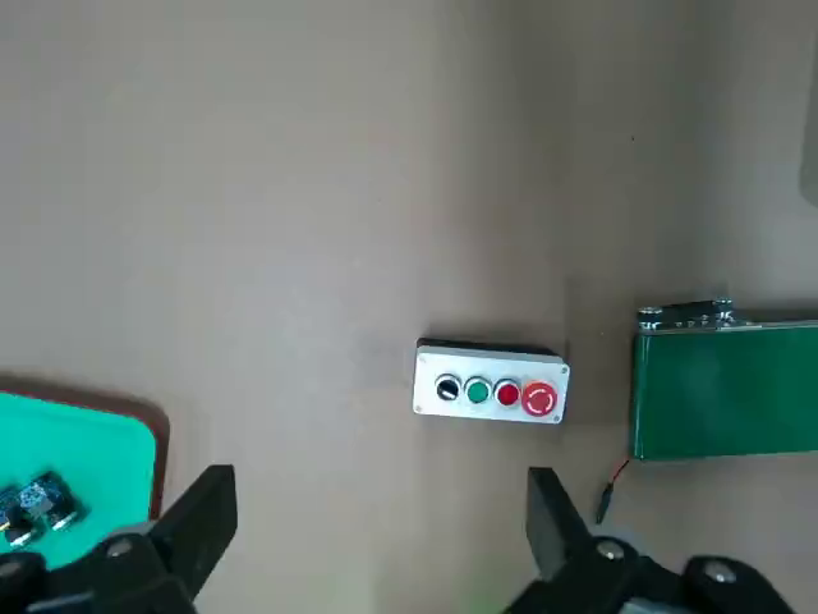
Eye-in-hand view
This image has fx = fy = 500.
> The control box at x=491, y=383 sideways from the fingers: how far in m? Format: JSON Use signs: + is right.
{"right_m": 0.090}
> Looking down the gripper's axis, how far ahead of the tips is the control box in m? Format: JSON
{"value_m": 0.388}
